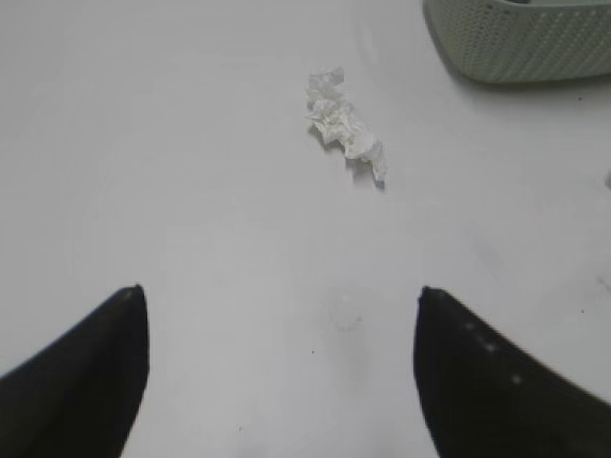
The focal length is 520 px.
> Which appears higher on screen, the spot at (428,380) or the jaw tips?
The jaw tips.
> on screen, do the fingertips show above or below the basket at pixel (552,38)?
Below.
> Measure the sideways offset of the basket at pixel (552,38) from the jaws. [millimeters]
Right: 193 millimeters.
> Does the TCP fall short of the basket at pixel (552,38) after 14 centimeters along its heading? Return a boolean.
True
